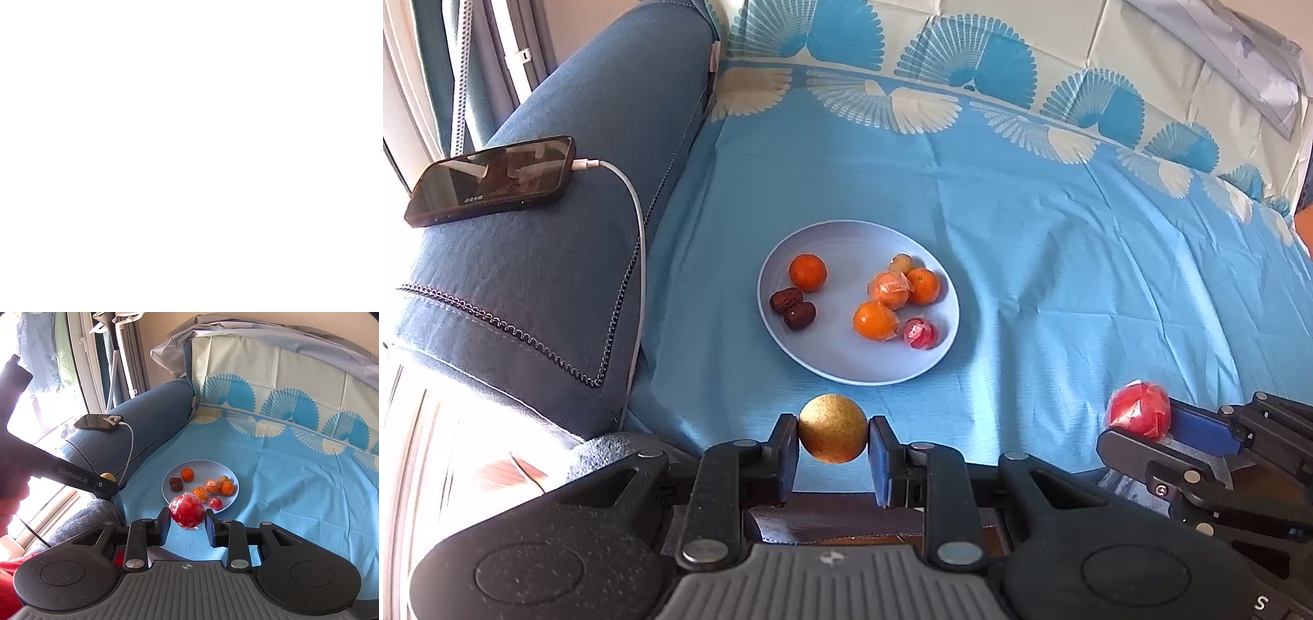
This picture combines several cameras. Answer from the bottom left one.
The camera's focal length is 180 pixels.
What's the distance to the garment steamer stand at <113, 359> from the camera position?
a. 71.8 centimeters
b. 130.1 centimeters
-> a
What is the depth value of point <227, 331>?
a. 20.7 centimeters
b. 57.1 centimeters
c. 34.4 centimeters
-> b
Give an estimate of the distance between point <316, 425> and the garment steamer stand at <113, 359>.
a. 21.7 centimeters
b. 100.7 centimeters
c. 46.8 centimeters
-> b
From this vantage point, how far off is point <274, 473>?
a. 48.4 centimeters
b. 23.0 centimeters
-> a
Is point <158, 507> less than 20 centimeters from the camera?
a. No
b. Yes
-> a
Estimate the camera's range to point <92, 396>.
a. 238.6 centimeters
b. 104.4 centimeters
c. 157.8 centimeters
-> b
